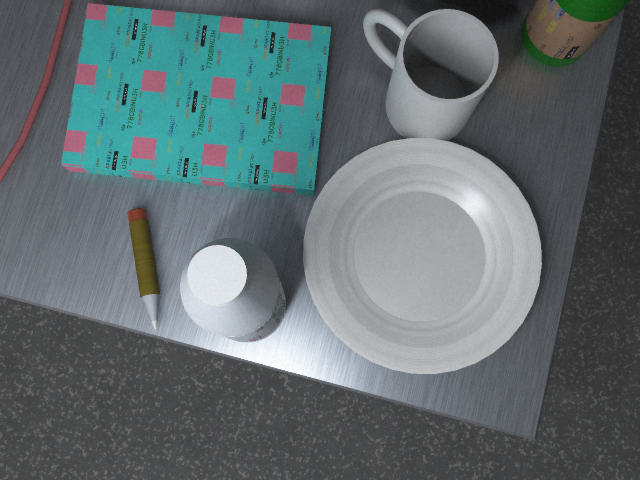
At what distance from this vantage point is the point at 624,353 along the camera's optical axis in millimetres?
1269

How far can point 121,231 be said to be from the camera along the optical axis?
1.810ft

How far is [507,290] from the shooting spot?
534 mm

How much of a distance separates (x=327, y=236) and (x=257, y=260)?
0.136 m

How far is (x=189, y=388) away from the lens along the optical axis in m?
1.254

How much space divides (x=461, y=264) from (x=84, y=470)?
92.3 centimetres

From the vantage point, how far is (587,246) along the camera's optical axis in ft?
4.268

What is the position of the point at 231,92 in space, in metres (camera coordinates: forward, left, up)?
(0.551, 0.066, 0.111)

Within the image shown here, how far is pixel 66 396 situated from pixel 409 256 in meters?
0.899

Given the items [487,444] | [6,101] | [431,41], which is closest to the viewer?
[431,41]

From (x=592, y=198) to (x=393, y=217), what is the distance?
88.1cm

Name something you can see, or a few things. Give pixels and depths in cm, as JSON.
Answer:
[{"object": "book", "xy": [198, 99], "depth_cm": 55.0}, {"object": "plate", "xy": [422, 255], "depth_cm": 54.6}]

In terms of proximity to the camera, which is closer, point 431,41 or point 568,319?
point 431,41

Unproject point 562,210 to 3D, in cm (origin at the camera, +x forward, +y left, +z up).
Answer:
(55.7, -18.4, 2.2)

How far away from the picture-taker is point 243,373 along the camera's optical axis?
1.259 m

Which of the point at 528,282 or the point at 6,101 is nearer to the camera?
the point at 528,282

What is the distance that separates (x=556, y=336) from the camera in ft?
1.776

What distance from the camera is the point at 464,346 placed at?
52.5 centimetres
